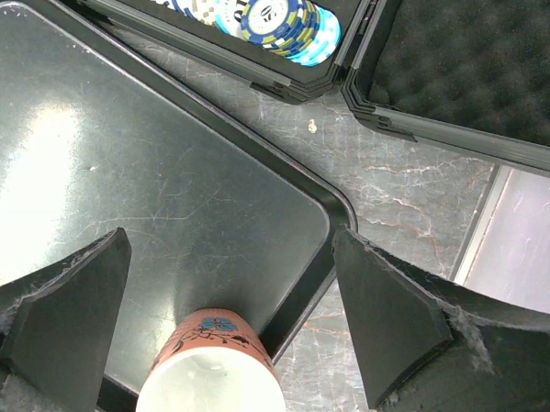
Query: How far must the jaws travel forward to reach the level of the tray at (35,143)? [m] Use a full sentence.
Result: In the pointing direction, the distance still to close between the jaws and the tray at (35,143) is 0.141 m.
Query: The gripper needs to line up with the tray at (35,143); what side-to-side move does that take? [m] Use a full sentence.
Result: The TCP must translate sideways to align with the tray at (35,143), by 0.153 m left.
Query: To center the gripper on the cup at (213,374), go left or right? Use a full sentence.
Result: To center on the cup at (213,374), the arm must translate left.
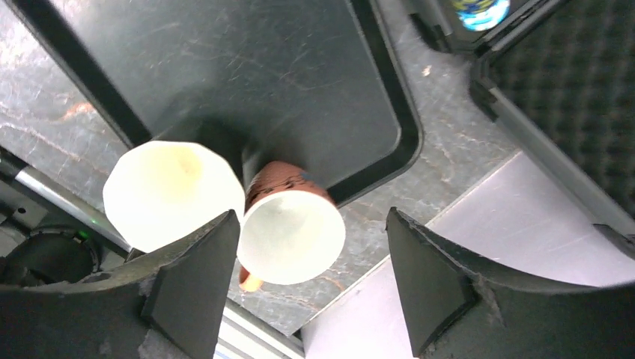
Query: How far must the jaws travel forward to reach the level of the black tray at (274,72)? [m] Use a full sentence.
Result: In the pointing direction, the distance still to close between the jaws and the black tray at (274,72) is 0.178 m.
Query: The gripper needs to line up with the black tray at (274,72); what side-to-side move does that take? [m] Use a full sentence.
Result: The TCP must translate sideways to align with the black tray at (274,72), by 0.036 m left.
